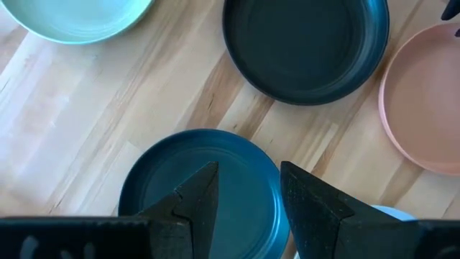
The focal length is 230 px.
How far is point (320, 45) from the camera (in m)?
0.294
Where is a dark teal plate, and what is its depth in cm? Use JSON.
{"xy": [251, 229], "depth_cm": 28.5}
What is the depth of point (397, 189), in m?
0.301
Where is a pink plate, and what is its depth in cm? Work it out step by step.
Location: (419, 96)
Edges: (419, 32), (419, 165)
Size in pixels = 165 - 32 = 133 px
True size ~ 16.8 cm
Distance from the camera = focal length * true size / size in pixels = 230 * 16.8 / 133 = 29.1 cm
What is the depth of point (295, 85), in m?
0.288
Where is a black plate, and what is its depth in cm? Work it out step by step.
Location: (307, 44)
Edges: (229, 52), (383, 52)
Size in pixels = 383 - 229 = 154 px
True size ~ 18.4 cm
Distance from the camera = focal length * true size / size in pixels = 230 * 18.4 / 154 = 27.5 cm
